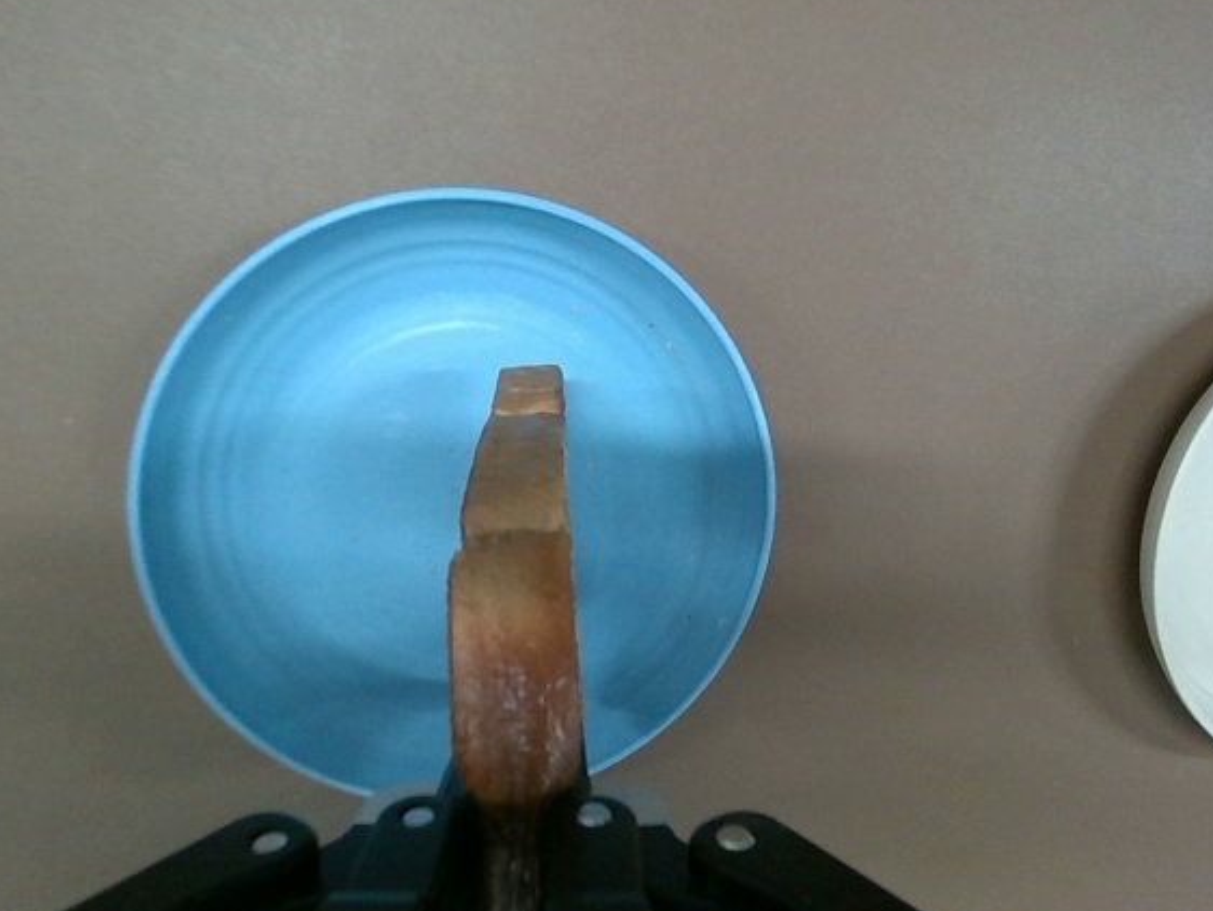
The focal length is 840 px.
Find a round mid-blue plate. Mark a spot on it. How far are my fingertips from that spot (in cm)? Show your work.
Where the fingertips would meet: at (524, 750), depth ≈ 16.4 cm
Round mid-blue plate: at (318, 404), depth ≈ 26.8 cm
Forward = object depth - fingertip depth = 26.8 - 16.4 = 10.4 cm
Right of the fingertips ≈ -7.3 cm
Down from the fingertips ≈ -7.2 cm
Straight-line distance = √(forward² + right² + down²) = √(10.4² + (-7.3)² + (-7.2)²) = 14.6 cm
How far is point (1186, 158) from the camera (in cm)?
29.6
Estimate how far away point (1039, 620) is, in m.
0.33
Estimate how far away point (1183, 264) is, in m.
0.30
